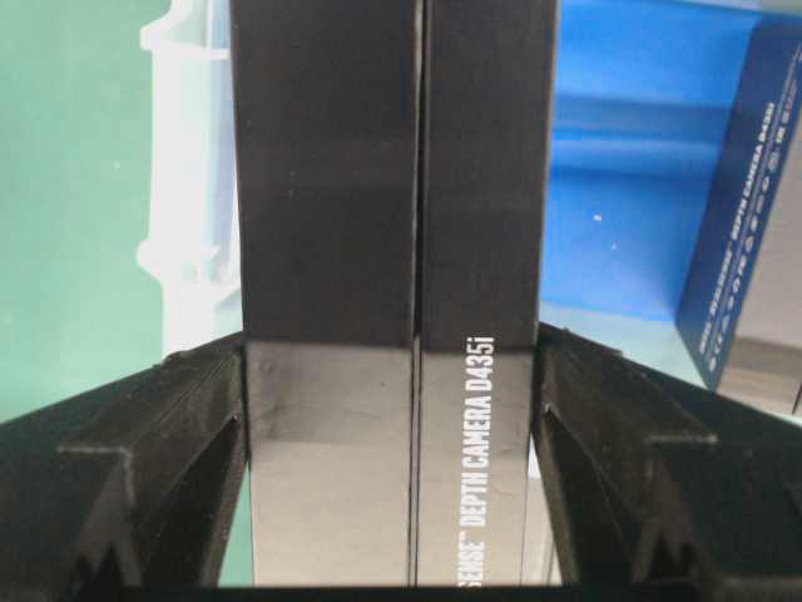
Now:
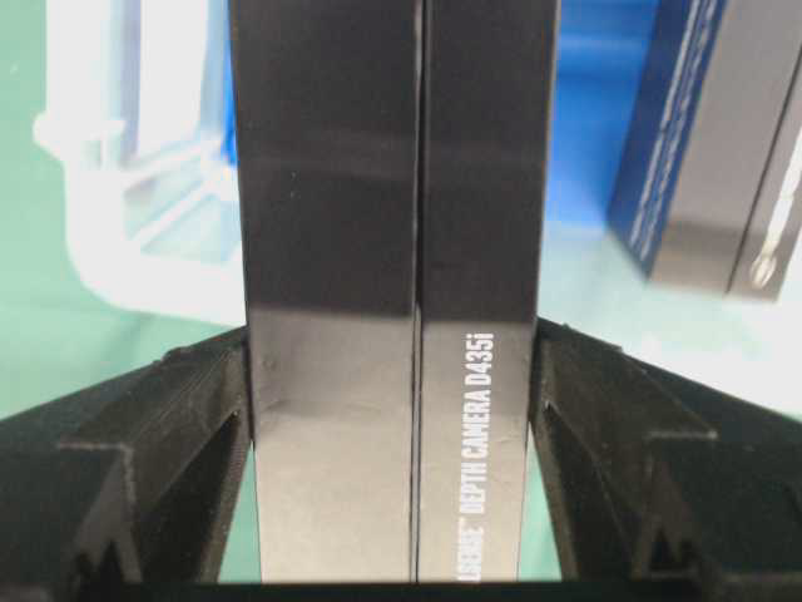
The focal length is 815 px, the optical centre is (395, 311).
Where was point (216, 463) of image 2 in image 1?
on the gripper
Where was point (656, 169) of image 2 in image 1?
[724, 286]
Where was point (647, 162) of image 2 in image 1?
[716, 275]
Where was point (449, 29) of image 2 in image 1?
moved
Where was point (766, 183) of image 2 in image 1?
out of view
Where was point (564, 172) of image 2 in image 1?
[633, 273]
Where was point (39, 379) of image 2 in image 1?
hidden
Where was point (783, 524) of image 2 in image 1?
on the gripper
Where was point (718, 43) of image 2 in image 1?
[788, 175]
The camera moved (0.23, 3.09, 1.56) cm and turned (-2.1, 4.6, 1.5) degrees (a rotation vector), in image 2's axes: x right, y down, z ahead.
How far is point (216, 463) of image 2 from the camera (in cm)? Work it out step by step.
In image 1: it moves with the camera, so can't triangulate
Depth by eye ≈ 13.2 cm
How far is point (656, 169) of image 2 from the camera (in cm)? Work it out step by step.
In image 1: (724, 286)
Lens distortion: small
With the camera's turn undone = (724, 286) rotated by (2.1, -4.6, -1.5) degrees = (650, 250)
Shift in y = 250 − 169 = 81 px
Pixels from centre = 250 − 311 = -61 px
Depth = (focal length × move down − pixels from centre × move ahead) / shift = (815 × 3.09 − (-61) × 1.56) / 81 = (2518.35 − (-95.16)) / 81 = 2613.51 / 81 = 32.3 cm
